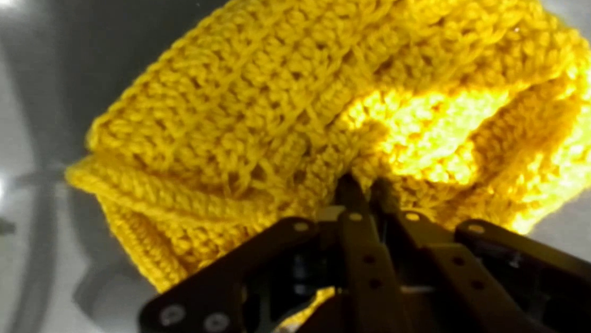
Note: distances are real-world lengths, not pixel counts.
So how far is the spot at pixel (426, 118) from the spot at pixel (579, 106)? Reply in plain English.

The spot at pixel (426, 118) and the spot at pixel (579, 106) are 4.9 centimetres apart.

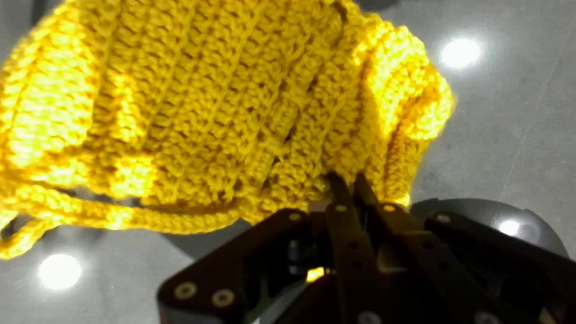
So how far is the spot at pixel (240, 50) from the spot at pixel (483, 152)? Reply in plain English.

The spot at pixel (240, 50) and the spot at pixel (483, 152) are 17.3 centimetres apart.

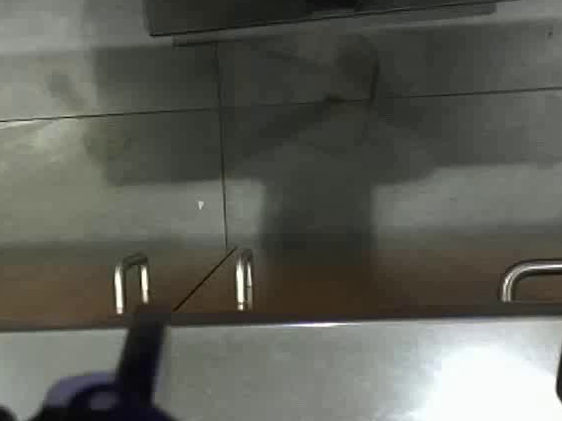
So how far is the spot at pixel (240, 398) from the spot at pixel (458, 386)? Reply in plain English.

The spot at pixel (240, 398) and the spot at pixel (458, 386) are 9.9 centimetres apart.

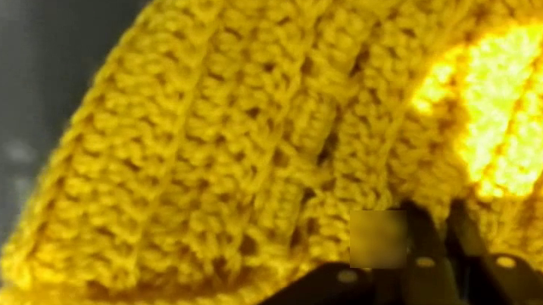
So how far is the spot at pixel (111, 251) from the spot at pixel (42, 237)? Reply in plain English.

The spot at pixel (111, 251) and the spot at pixel (42, 237) are 1.7 centimetres apart.

